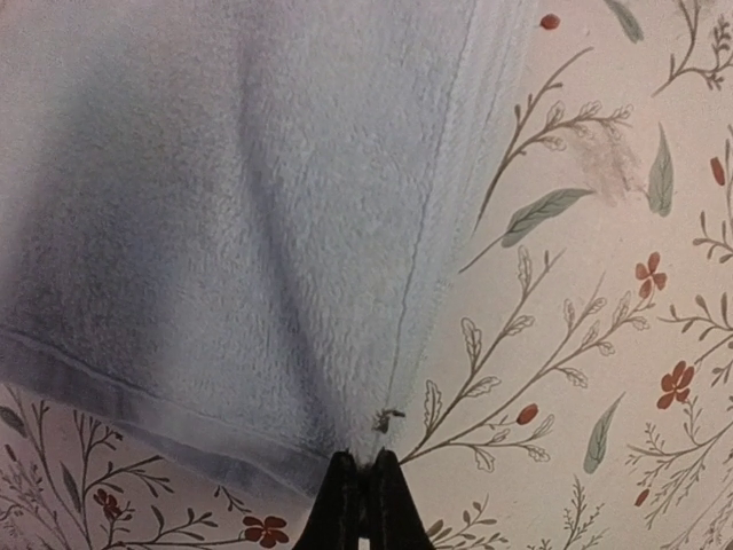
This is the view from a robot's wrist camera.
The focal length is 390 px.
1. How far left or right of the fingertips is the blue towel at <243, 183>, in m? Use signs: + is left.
0.035
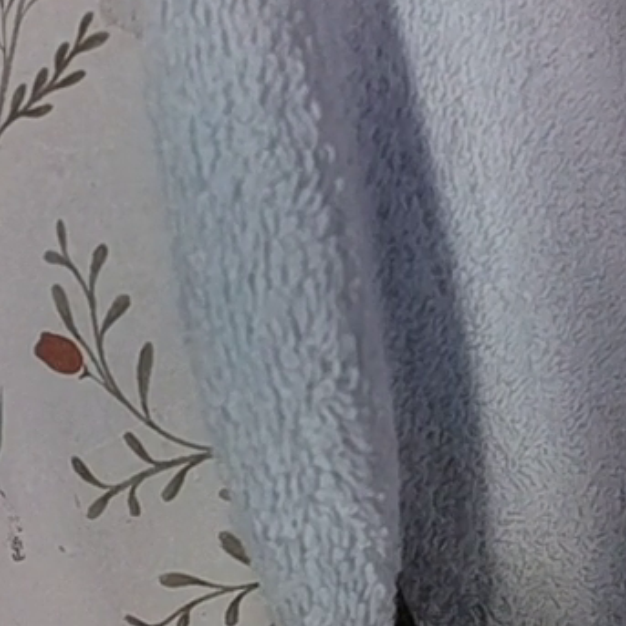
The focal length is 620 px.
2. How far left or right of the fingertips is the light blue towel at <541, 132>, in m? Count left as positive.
-0.034
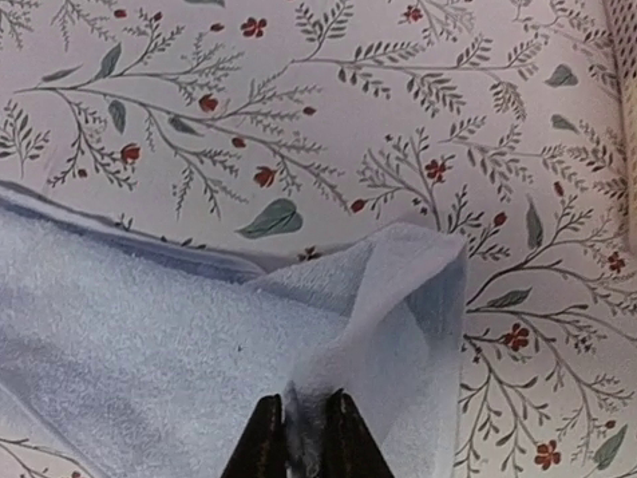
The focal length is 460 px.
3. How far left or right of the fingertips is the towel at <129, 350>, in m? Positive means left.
0.084
